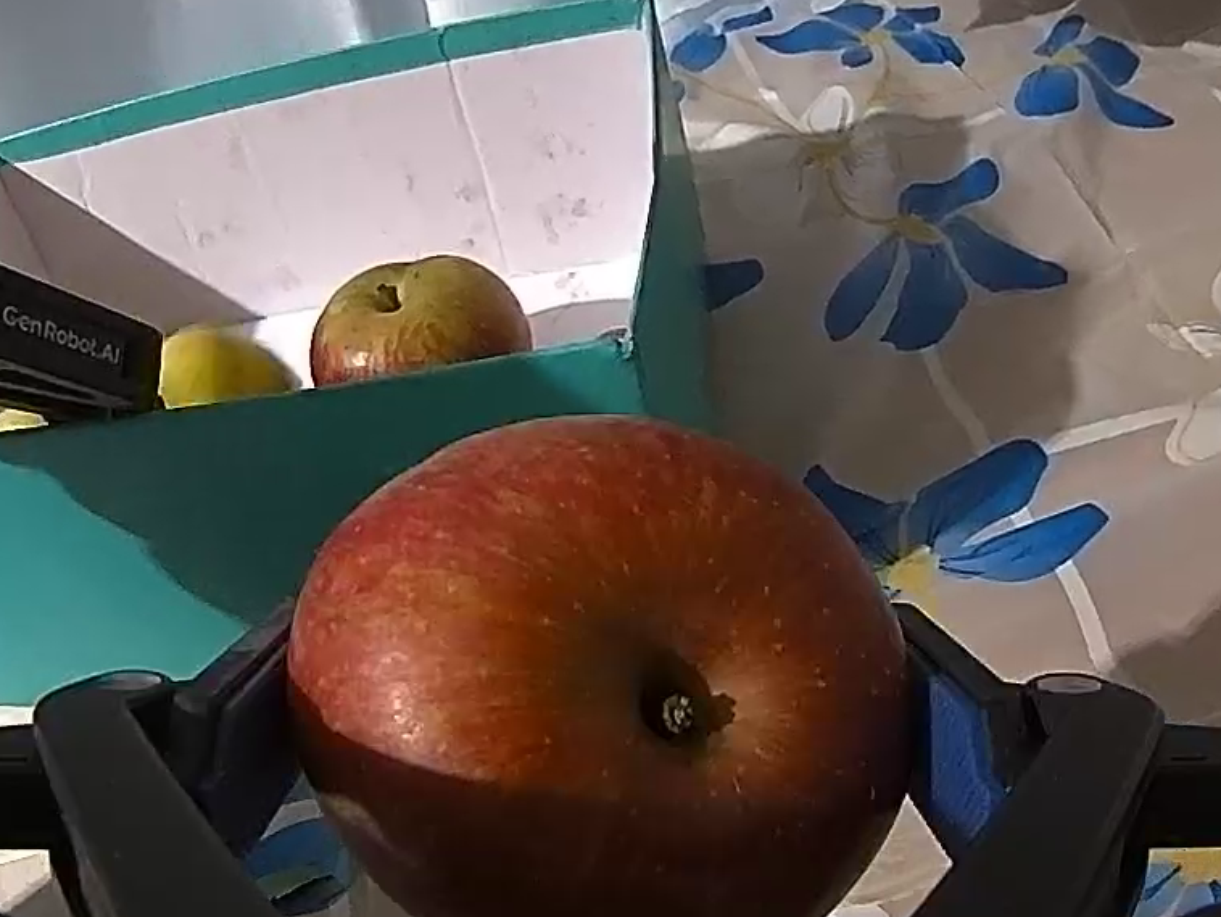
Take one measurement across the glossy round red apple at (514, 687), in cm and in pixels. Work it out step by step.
Physical size ≈ 5.8 cm
Edge pixels: (290, 687), (914, 687)
Size in pixels = 914 − 290 = 624 px
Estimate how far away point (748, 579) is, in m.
0.10
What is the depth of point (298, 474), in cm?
26.8
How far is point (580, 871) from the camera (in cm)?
9.4
